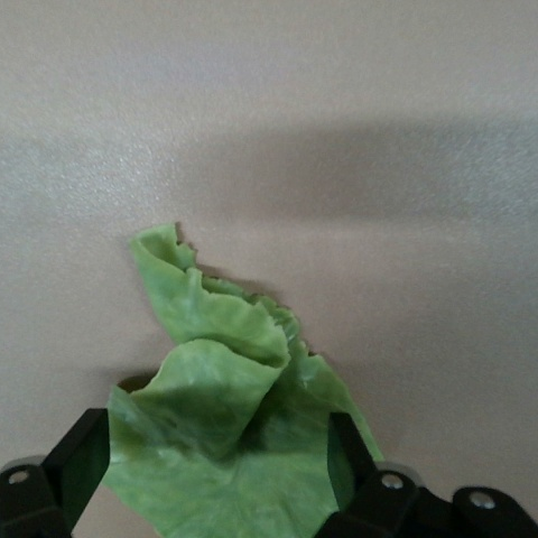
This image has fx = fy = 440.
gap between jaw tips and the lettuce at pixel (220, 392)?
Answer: Approximately 0.025 m.
